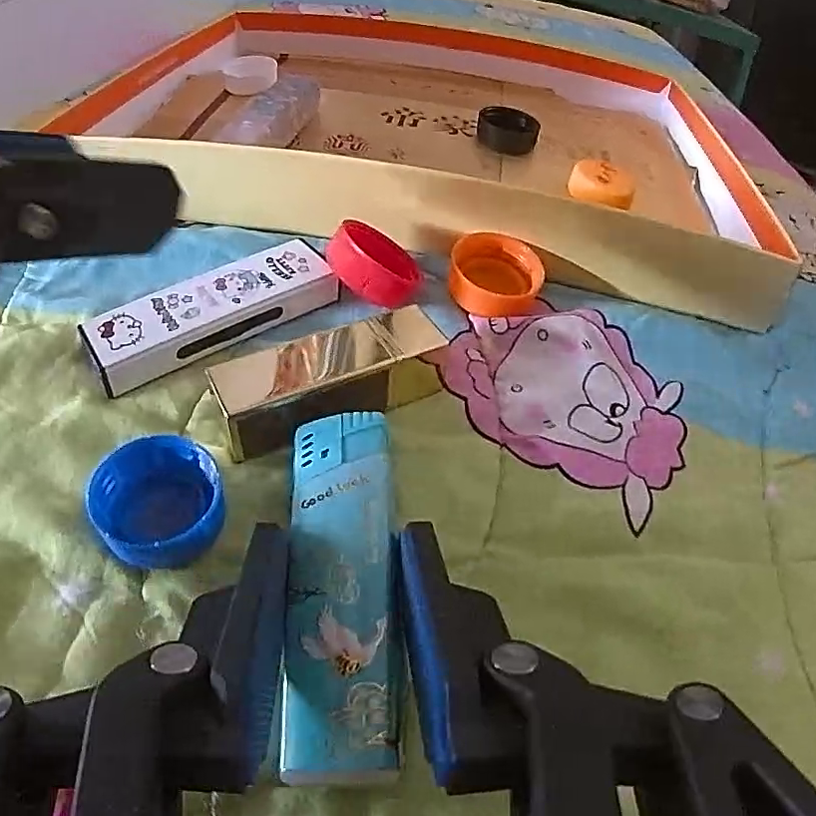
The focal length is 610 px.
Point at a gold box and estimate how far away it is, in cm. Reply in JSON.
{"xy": [350, 367], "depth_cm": 14.9}
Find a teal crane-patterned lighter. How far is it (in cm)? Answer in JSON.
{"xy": [344, 655], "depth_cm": 10.3}
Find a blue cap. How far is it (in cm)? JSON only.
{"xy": [156, 498], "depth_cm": 13.7}
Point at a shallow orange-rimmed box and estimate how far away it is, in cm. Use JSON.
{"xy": [732, 273], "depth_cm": 18.2}
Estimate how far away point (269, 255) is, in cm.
19.1
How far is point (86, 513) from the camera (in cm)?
13.5
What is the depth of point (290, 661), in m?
0.10
